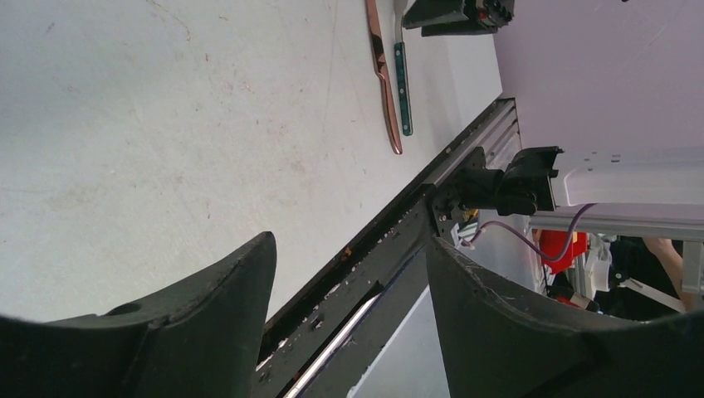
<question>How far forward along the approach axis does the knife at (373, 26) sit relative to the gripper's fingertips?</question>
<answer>around 34.0 cm</answer>
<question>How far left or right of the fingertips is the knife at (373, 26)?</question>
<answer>2.5 cm right</answer>
